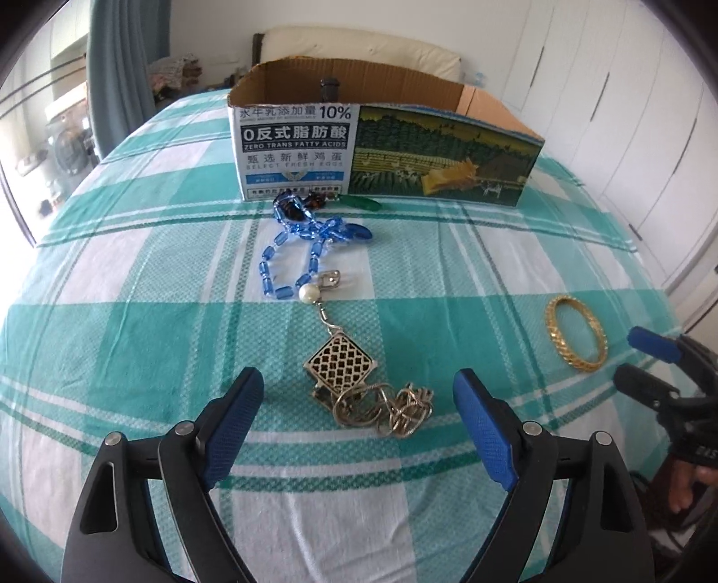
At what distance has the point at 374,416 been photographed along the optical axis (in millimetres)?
118

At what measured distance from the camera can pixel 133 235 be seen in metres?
0.17

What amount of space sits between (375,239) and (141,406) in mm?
179

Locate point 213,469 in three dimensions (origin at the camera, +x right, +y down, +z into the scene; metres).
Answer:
(-0.041, 0.050, 0.061)

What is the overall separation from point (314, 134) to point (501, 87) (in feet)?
10.12

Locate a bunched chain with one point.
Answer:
(395, 410)

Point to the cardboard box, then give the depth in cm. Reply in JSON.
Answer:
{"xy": [386, 148], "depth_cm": 18.6}

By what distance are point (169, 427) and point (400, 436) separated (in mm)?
109

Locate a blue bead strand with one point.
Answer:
(291, 251)

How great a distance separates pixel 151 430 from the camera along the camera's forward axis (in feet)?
0.31

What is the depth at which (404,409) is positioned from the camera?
0.361ft

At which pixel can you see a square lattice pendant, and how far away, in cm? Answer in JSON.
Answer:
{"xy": [342, 367], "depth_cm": 12.0}

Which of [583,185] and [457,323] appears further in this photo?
[583,185]

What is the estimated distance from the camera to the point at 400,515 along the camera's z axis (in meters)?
0.09

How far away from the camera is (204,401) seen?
0.360 feet

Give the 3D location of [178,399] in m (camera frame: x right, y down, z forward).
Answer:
(-0.086, 0.049, 0.107)

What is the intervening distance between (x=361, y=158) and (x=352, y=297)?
110 mm

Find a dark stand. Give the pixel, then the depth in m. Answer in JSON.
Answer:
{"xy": [328, 89], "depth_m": 0.244}

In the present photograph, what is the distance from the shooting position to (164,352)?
120 mm

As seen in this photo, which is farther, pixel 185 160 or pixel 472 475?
pixel 185 160

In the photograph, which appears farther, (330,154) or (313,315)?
(330,154)

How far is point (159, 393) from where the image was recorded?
4.19 inches
